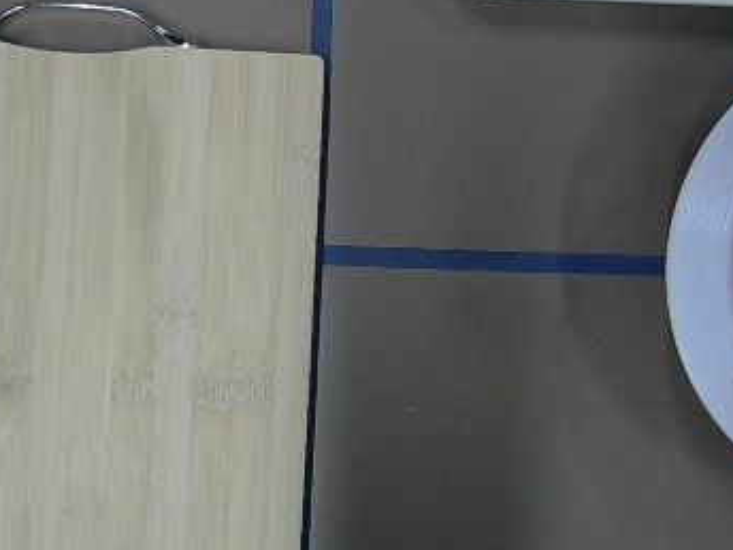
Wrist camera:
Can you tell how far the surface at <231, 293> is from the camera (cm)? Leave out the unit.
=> 46.3
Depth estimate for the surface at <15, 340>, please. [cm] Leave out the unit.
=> 45.6
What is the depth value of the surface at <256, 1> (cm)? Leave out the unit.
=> 47.1
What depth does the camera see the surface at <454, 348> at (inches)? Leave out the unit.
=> 19.1
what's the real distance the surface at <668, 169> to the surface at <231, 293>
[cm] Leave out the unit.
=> 22.0
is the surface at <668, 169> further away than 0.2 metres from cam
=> Yes
